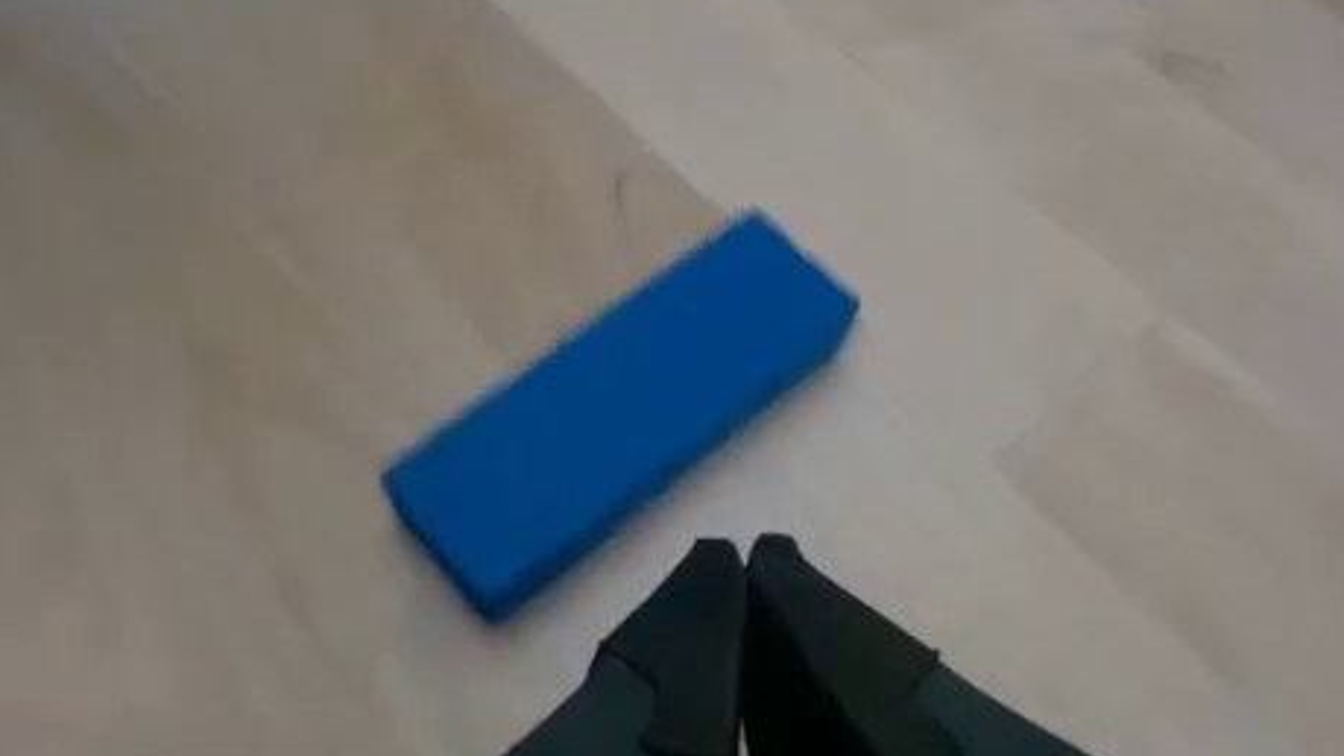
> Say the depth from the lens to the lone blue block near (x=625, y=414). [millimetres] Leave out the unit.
135
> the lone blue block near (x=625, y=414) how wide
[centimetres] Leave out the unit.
2.6
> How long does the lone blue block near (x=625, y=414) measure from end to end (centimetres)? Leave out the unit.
7.2
